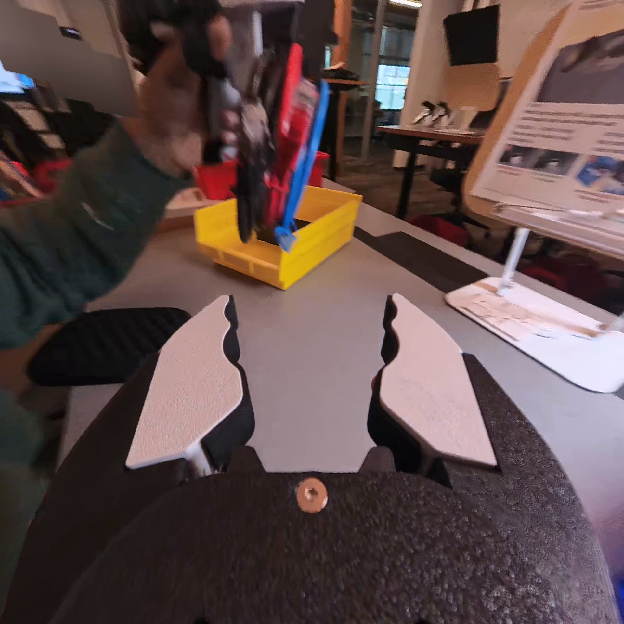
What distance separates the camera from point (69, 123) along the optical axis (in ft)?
7.21

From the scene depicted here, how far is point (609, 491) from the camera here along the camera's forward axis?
23.2cm

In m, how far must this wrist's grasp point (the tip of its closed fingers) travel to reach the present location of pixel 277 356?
0.22

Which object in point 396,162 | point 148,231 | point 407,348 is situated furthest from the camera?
point 396,162

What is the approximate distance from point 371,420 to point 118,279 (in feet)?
1.16

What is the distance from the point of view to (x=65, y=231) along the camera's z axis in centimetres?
26.1

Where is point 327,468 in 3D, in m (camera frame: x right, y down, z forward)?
(0.014, 0.146, 0.244)

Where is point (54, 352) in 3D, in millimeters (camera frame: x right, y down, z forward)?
(-314, 49, 320)

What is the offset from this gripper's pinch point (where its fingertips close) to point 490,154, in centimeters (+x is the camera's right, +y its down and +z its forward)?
(24.7, -21.0, 21.8)

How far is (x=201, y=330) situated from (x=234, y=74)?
0.21 metres

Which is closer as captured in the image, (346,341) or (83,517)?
(83,517)

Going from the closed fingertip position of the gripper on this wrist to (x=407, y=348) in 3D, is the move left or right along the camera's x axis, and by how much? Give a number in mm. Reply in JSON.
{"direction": "right", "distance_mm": 33}

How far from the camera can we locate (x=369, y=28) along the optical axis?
14.718 feet

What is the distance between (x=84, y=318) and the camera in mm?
370

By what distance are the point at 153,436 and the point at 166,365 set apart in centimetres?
2.5

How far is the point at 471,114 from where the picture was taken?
2179 mm

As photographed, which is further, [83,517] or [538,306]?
[538,306]

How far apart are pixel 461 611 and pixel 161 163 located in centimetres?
33.0

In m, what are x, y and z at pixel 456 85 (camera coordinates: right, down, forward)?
(0.922, -1.442, 1.670)

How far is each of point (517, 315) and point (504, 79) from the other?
10.446 ft

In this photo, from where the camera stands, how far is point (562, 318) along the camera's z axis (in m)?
0.41

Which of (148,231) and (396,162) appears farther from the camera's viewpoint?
(396,162)

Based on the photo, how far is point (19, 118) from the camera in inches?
111.75

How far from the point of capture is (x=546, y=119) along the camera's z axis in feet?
1.03

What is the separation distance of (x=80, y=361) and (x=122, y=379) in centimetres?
5.6

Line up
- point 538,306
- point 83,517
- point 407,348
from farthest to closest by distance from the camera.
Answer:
point 538,306 → point 407,348 → point 83,517

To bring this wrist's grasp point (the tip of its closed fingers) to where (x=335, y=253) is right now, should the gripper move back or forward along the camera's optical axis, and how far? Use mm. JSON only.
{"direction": "forward", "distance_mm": 443}
